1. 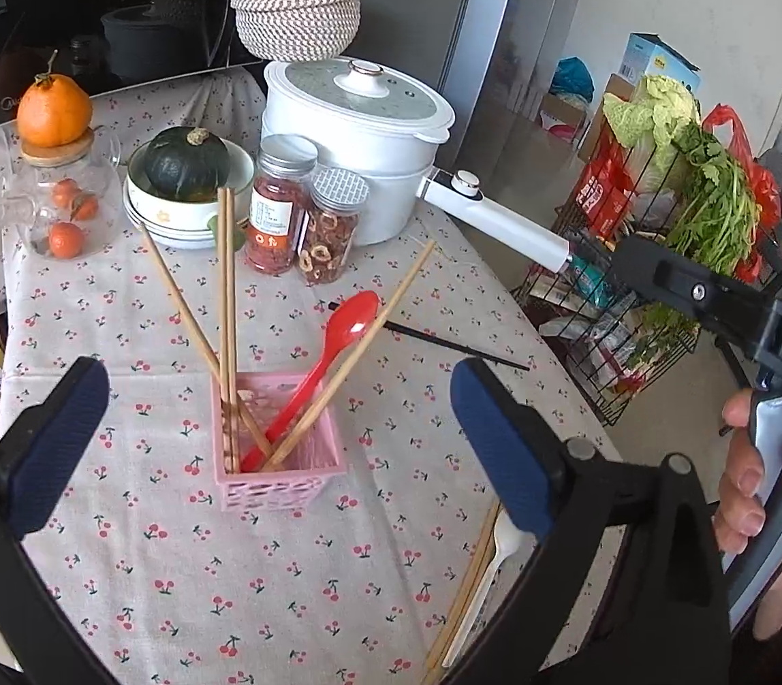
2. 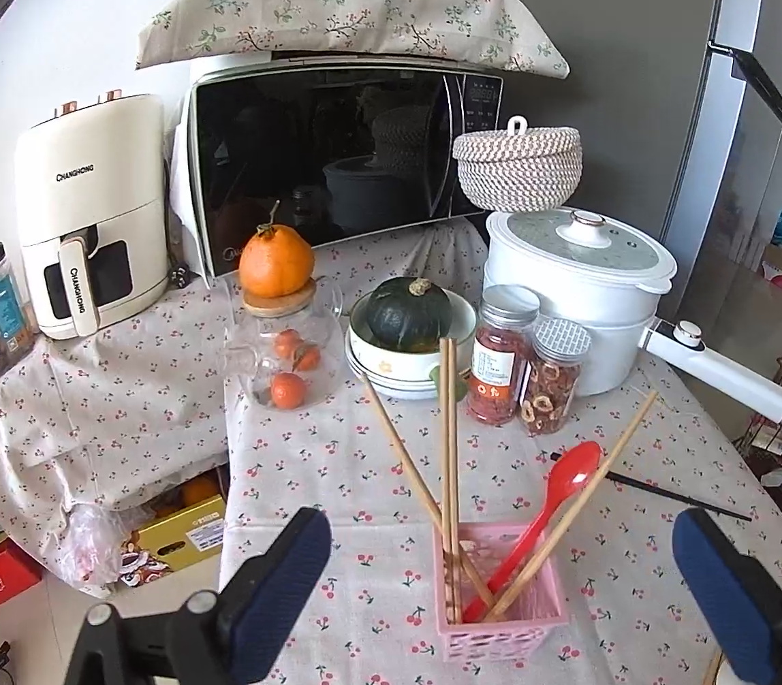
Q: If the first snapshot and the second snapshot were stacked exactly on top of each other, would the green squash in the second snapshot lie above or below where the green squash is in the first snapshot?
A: below
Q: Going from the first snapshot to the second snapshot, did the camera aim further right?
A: no
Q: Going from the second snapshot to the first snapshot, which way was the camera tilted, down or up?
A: down
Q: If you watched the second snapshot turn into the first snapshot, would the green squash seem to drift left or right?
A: left
